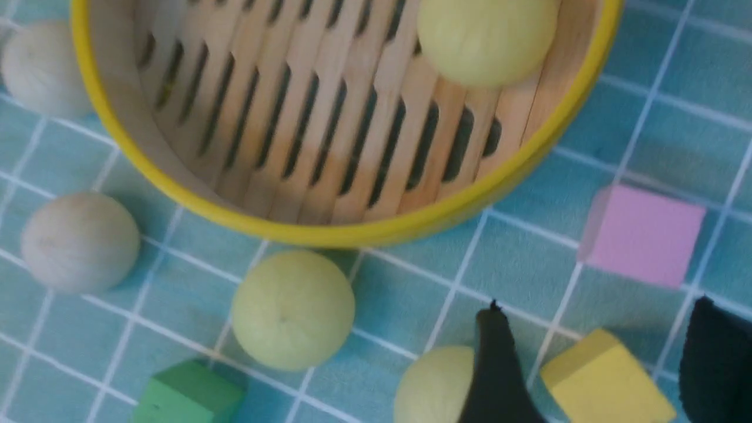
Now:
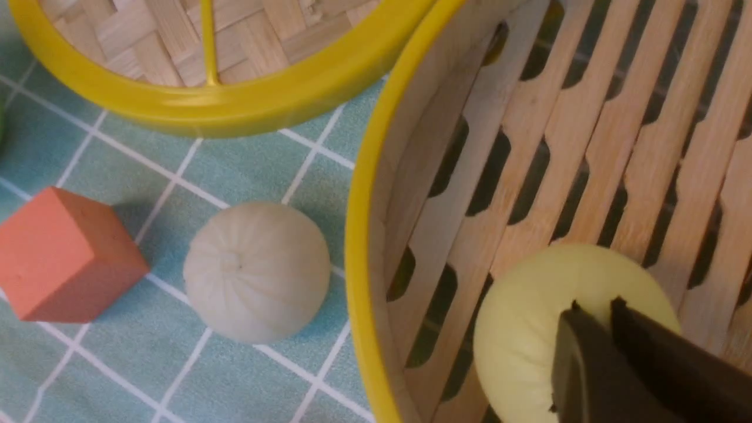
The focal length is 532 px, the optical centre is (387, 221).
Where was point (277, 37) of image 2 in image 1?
out of view
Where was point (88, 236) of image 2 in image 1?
out of view
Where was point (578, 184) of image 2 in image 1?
out of view
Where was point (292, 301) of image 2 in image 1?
[66, 72]
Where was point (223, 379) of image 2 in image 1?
[52, 153]
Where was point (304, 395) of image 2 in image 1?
[107, 154]
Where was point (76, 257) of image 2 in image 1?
out of view
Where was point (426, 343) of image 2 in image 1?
[164, 91]
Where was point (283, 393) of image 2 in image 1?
[93, 155]
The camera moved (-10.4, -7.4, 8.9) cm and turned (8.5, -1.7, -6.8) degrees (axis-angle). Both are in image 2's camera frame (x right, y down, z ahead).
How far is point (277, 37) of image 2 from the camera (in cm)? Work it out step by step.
Same point in image 1: out of view, so can't triangulate
Depth ~ 20.9 cm
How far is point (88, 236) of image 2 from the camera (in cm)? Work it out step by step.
Same point in image 1: out of view, so can't triangulate
Depth ~ 19.2 cm
